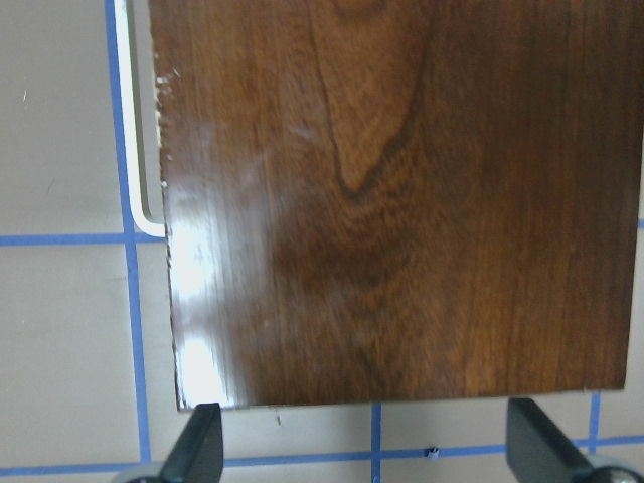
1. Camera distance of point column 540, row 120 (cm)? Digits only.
24.7
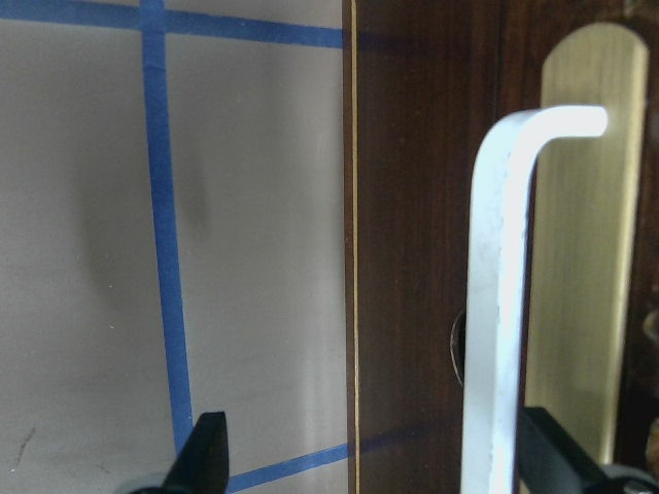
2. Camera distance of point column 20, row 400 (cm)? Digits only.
21.6
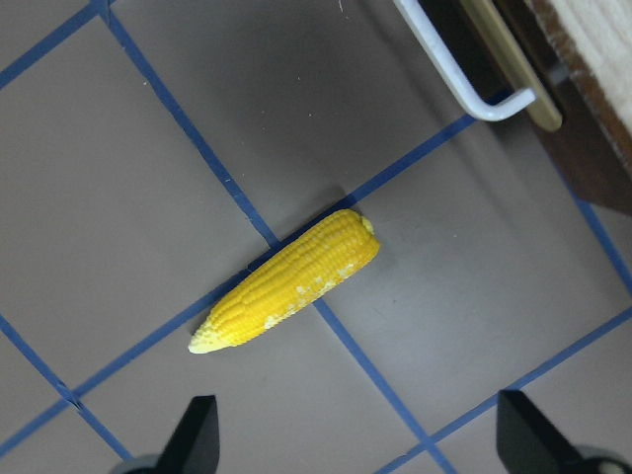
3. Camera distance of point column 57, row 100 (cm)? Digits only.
36.8
